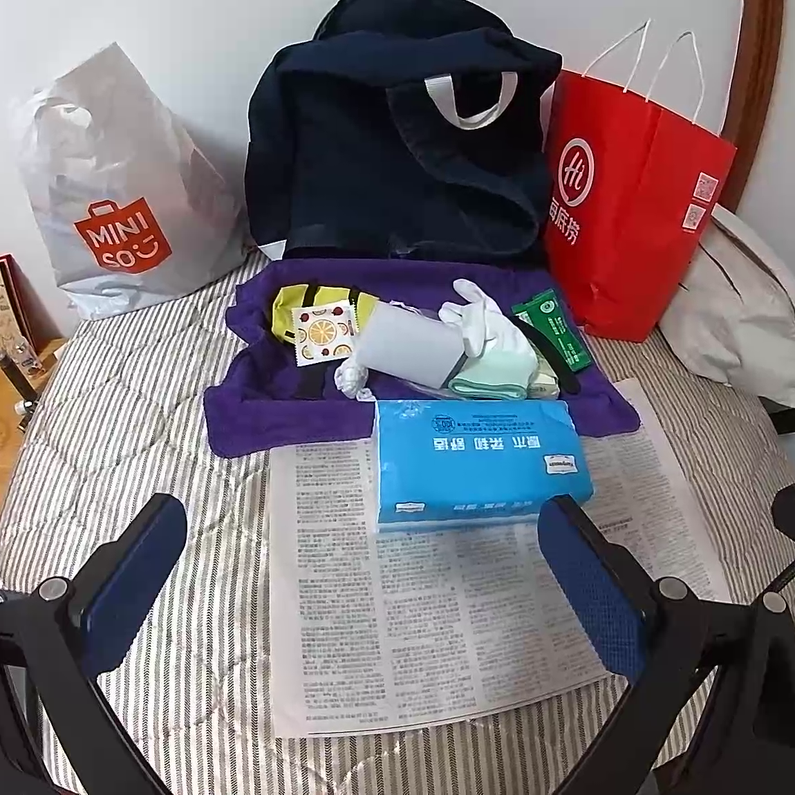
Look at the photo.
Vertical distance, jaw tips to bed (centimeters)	18.3
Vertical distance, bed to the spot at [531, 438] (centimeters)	6.1
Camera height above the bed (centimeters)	30.3
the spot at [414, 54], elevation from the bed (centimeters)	27.3
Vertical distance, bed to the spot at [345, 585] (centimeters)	0.0
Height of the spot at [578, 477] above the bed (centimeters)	5.7
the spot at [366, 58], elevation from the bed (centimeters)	26.6
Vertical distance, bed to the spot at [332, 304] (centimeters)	3.5
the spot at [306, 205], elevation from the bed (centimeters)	7.9
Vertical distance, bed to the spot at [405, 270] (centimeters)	3.4
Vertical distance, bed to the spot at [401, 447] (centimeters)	6.0
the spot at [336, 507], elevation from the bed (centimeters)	0.0
